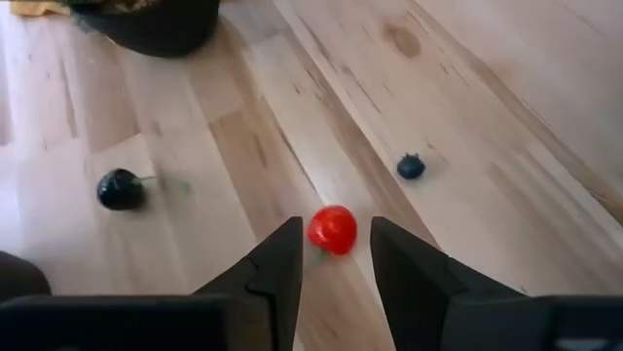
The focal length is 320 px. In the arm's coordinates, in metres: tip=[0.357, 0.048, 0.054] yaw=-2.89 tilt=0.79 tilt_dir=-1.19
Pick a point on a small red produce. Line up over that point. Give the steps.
Small red produce: at (332, 229)
Spot straight below the gripper: (349, 265)
Gap right in the image ≈ -0.007 m
Gap up in the image ≈ 0.015 m
Image right, in the arm's axes = (cos(yaw), sin(yaw)) = (cos(-2.89), sin(-2.89)) = (-0.969, -0.249)
Image up, in the arm's axes = (-sin(yaw), cos(yaw)) = (0.249, -0.969)
Move = gap right × image right + gap up × image up = -0.007 × (-0.969, -0.249) + 0.015 × (0.249, -0.969) = (0.011, -0.013) m
Goal = tip + move = (0.357, 0.048) + (0.011, -0.013) = (0.368, 0.035) m
Length of the move = √(0.011² + (-0.013)²) = 0.017 m
Lined up already (within 0.02 m)? 0.017 < 0.02, so yes
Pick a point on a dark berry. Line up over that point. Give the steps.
Dark berry: at (411, 167)
Spot straight below the gripper: (349, 265)
Gap right in the image ≈ 0.038 m
Gap up in the image ≈ 0.052 m
Image right, in the arm's axes = (cos(yaw), sin(yaw)) = (cos(-2.89), sin(-2.89)) = (-0.969, -0.249)
Image up, in the arm's axes = (-sin(yaw), cos(yaw)) = (0.249, -0.969)
Move = gap right × image right + gap up × image up = 0.038 × (-0.969, -0.249) + 0.052 × (0.249, -0.969) = (-0.024, -0.060) m
Goal = tip + move = (0.357, 0.048) + (-0.024, -0.060) = (0.333, -0.012) m
Length of the move = √((-0.024)² + (-0.060)²) = 0.065 m
Lined up already (within 0.02 m)? 0.065 ≥ 0.02, so no
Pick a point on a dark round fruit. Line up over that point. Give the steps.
Dark round fruit: at (120, 190)
Spot straight below the gripper: (349, 265)
Gap right in the image ≈ -0.133 m
Gap up in the image ≈ 0.042 m
Image right, in the arm's axes = (cos(yaw), sin(yaw)) = (cos(-2.89), sin(-2.89)) = (-0.969, -0.249)
Image up, in the arm's axes = (-sin(yaw), cos(yaw)) = (0.249, -0.969)
Move = gap right × image right + gap up × image up = -0.133 × (-0.969, -0.249) + 0.042 × (0.249, -0.969) = (0.139, -0.008) m
Goal = tip + move = (0.357, 0.048) + (0.139, -0.008) = (0.496, 0.040) m
Length of the move = √(0.139² + (-0.008)²) = 0.139 m
Lined up already (within 0.02 m)? 0.139 ≥ 0.02, so no
